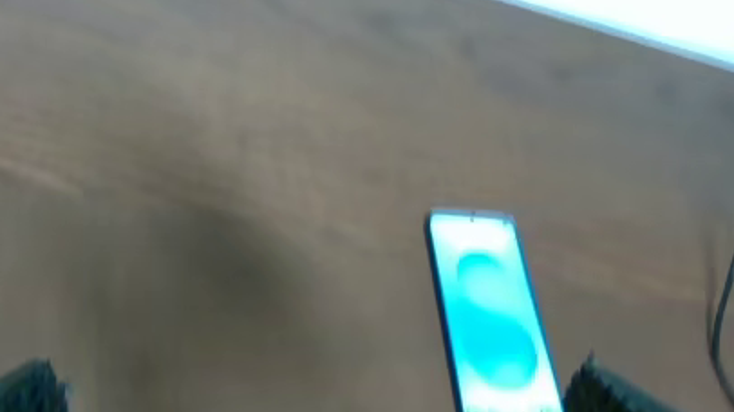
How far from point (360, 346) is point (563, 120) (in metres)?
0.324

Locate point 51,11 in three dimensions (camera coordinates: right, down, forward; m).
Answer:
(-0.244, -0.150, 0.429)

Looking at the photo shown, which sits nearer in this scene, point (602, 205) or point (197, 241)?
point (197, 241)

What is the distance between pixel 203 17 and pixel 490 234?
0.294 m

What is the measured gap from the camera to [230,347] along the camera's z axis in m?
0.346

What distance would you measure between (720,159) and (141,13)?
585 mm

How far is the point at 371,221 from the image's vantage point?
432 mm

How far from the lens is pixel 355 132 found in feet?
1.550

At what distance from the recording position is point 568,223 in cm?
50.3

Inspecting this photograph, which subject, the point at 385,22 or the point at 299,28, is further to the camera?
the point at 385,22

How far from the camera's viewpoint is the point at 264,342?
0.355m

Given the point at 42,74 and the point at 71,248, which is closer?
the point at 71,248

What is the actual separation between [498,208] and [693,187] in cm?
23.5

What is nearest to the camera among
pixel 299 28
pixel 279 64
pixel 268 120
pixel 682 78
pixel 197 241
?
pixel 197 241

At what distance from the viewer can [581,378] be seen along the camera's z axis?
96 millimetres

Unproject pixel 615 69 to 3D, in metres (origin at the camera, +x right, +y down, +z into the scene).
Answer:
(0.269, -0.149, 0.658)

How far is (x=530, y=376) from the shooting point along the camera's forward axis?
401 millimetres

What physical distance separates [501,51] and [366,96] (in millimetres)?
183

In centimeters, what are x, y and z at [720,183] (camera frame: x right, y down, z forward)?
(35.0, -2.3, 61.0)

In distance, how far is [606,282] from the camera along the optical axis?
48.3 centimetres

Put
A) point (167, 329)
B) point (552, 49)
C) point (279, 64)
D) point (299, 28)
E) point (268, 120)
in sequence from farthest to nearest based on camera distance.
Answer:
point (552, 49) > point (299, 28) > point (279, 64) > point (268, 120) > point (167, 329)

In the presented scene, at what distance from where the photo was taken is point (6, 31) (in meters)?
0.404
